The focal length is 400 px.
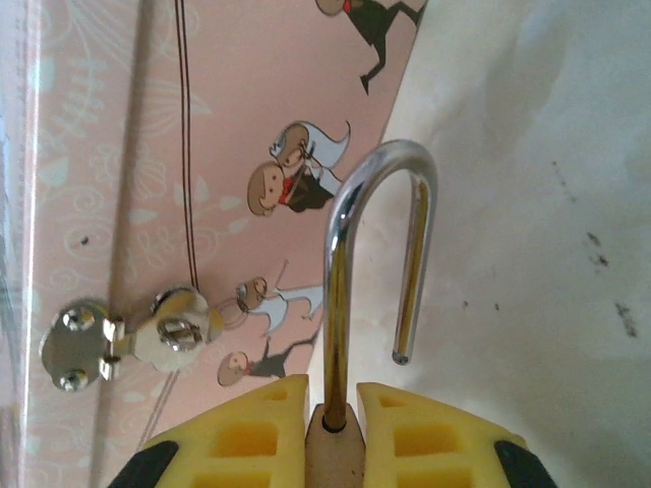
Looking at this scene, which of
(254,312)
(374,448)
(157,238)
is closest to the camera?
(374,448)

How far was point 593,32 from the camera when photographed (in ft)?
0.259

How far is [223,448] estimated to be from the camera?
0.073 m

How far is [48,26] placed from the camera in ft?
0.200

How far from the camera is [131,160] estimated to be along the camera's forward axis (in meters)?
0.076

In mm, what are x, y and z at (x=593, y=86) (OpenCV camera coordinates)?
(54, -32, 79)

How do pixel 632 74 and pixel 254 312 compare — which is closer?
pixel 632 74

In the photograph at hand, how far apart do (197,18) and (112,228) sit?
0.141ft

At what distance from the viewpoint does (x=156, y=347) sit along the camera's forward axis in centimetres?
9.2

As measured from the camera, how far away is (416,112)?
0.361 ft

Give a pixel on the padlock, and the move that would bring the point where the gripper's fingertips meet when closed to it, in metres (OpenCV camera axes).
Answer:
(337, 447), offset (0.002, 0.003, -0.016)

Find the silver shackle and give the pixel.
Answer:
(341,244)

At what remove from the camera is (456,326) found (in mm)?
103

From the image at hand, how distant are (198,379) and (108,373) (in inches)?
1.23

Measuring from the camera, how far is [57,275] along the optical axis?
75 millimetres

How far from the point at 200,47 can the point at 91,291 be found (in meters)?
0.053

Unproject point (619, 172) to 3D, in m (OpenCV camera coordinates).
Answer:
(0.057, -0.015, 0.076)

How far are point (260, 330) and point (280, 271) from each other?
2.0 centimetres
